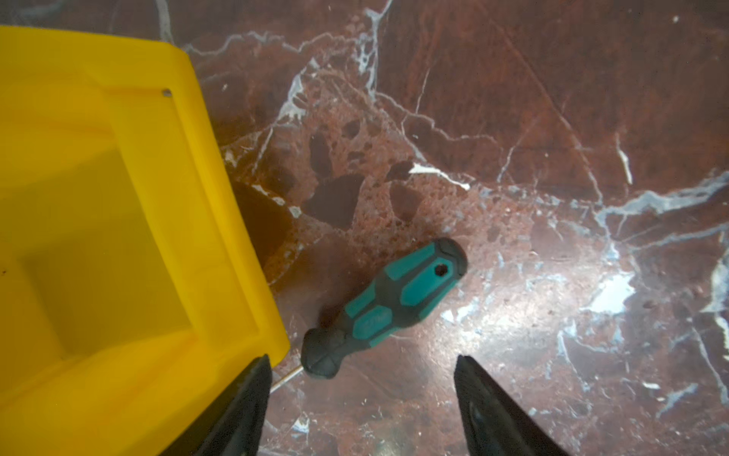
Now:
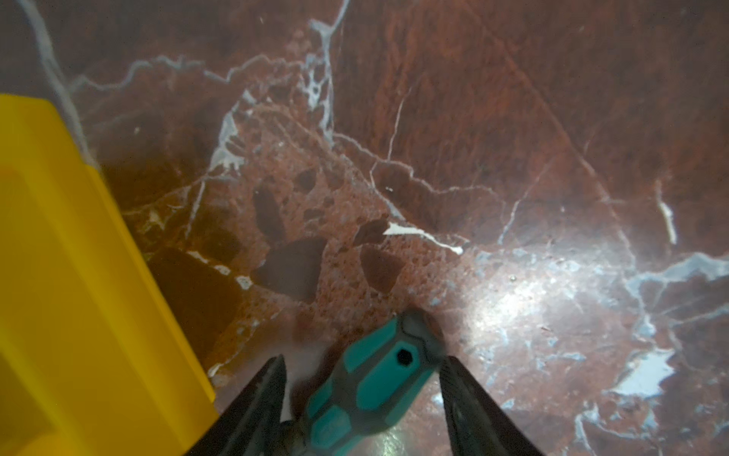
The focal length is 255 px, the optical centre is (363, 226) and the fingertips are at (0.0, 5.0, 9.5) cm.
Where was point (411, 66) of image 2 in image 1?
[436, 44]
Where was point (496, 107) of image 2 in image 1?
[497, 76]
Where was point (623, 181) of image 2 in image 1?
[591, 133]
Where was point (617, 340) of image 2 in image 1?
[589, 264]
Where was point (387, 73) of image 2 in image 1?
[418, 48]
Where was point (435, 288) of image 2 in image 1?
[447, 218]
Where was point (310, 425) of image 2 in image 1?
[352, 322]
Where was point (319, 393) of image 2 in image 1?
[357, 301]
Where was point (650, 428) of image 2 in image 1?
[618, 343]
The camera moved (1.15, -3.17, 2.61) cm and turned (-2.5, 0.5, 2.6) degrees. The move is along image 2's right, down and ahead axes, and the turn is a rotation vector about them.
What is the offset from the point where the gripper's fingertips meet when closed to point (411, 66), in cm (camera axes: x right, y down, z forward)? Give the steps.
Match in image 1: (436, 44)
Lens distortion: small, but non-square pixels can throw off triangulation
Estimated depth ≈ 7.7 cm
Right of the camera ≈ 1.4 cm
Down from the camera ≈ -4.5 cm
From the fingertips = (right, down, depth) - fingertips = (1.4, -4.5, 7.7) - (0.0, 5.0, 9.5) = (1.4, -9.5, -1.8) cm
Would the fingertips close on that exact spot? no
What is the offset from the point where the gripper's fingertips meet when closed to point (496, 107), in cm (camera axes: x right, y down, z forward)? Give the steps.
Match in image 1: (497, 76)
Lens distortion: small, but non-square pixels can throw off triangulation
Estimated depth ≈ 7.7 cm
Right of the camera ≈ 4.0 cm
Down from the camera ≈ -3.3 cm
From the fingertips = (right, down, depth) - fingertips = (4.0, -3.3, 7.7) - (0.0, 5.0, 9.5) = (4.0, -8.3, -1.8) cm
Would the fingertips close on that exact spot? no
